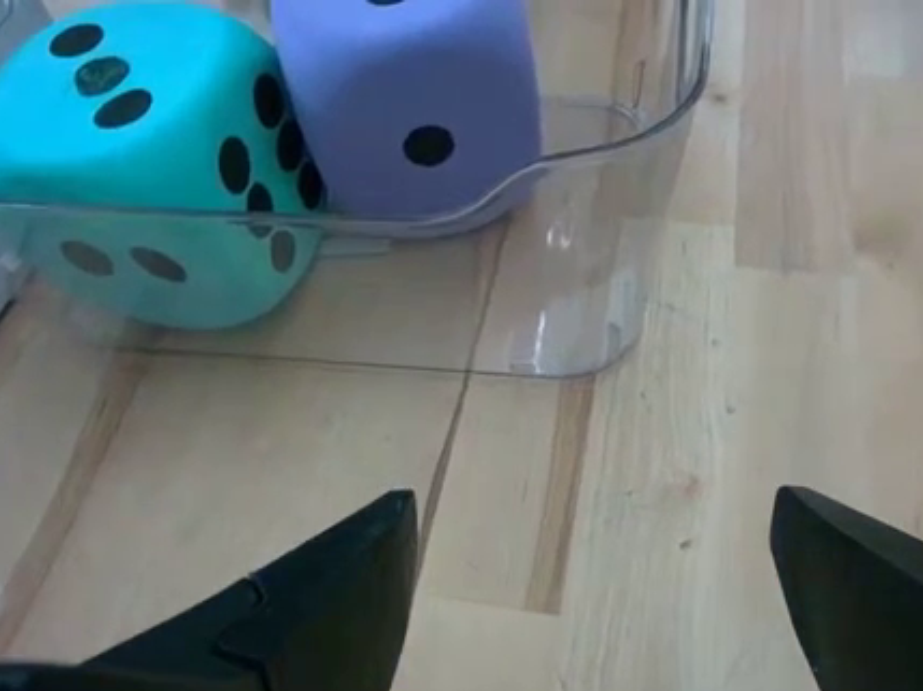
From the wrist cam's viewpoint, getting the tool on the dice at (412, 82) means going up.
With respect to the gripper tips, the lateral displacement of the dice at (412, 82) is 1.9 in to the left.
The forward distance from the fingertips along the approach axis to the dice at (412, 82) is 5.5 in.
